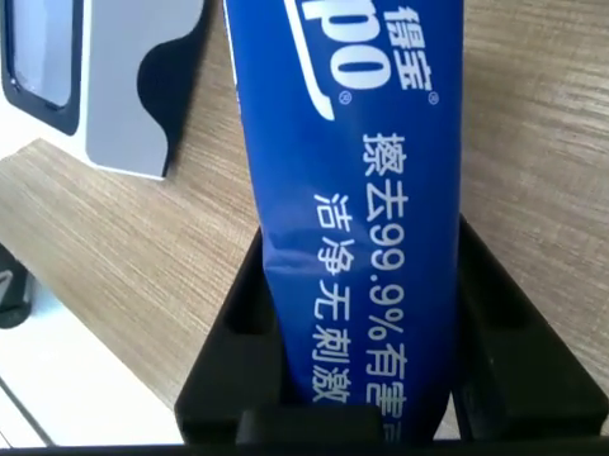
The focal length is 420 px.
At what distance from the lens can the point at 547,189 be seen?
0.487 feet

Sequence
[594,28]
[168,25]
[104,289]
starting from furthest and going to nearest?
1. [104,289]
2. [168,25]
3. [594,28]

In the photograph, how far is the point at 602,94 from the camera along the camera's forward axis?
13.9 cm

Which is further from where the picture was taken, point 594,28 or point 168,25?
point 168,25

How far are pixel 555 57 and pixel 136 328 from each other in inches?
10.73

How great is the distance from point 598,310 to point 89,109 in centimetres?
23.5

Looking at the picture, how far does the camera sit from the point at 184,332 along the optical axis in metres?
0.253

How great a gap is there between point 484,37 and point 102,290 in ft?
0.922

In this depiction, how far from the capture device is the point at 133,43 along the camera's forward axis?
210mm

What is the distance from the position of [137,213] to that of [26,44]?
11.0 centimetres

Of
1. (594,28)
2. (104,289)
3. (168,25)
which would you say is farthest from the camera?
(104,289)

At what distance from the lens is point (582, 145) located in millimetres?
142

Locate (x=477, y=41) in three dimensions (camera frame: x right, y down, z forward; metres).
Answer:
(0.069, -0.075, 0.161)

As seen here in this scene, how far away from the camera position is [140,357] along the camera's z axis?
10.85 inches

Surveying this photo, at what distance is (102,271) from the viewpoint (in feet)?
0.982

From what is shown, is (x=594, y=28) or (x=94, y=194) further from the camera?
(x=94, y=194)

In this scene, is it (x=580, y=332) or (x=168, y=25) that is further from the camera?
(x=168, y=25)

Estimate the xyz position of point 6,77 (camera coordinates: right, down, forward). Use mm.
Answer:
(-171, -87, 246)

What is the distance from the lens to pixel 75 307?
315mm

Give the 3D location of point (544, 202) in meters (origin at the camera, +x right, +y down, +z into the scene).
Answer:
(0.089, -0.010, 0.149)

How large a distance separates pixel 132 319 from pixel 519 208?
0.242 meters

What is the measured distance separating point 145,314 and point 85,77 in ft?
0.480

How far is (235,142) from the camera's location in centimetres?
23.1
